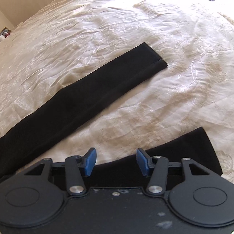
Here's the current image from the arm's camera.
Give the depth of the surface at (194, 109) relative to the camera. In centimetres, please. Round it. approx. 21 cm
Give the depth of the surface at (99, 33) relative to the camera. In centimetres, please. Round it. approx. 38 cm
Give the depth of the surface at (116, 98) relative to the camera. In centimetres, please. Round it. approx. 26 cm
